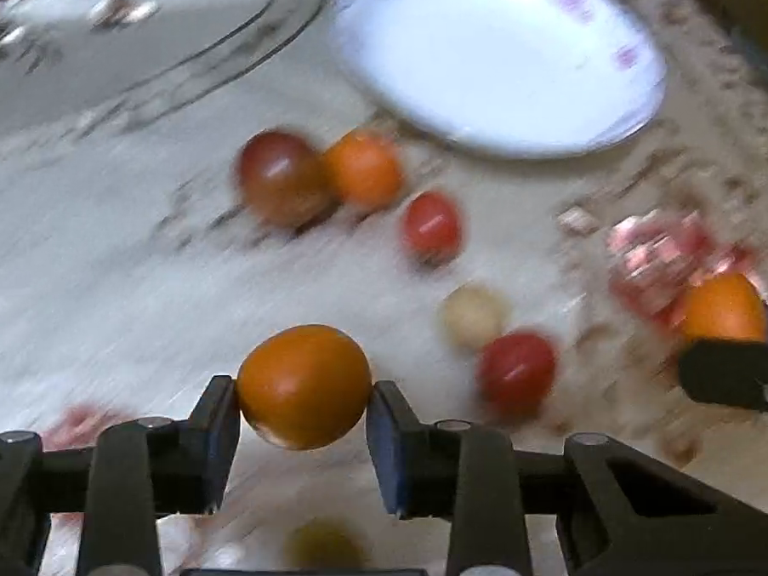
how far is it the separate olive-brown round fruit at (285, 183) to the pale round fruit at (474, 314)
Looks like 9.0 cm.

Width of the separate olive-brown round fruit at (285, 183) please.
Looks like 3.6 cm.

Does the width of the pale round fruit at (474, 314) exceed 1.4 cm? Return a boolean.
true

For my depth test, please say which of the white plate at (492, 48) and the separate olive-brown round fruit at (285, 183) is the farther object.
The white plate is the more distant one.

how far away is the white plate at (492, 48) from the orange at (304, 386)
~27.5 cm

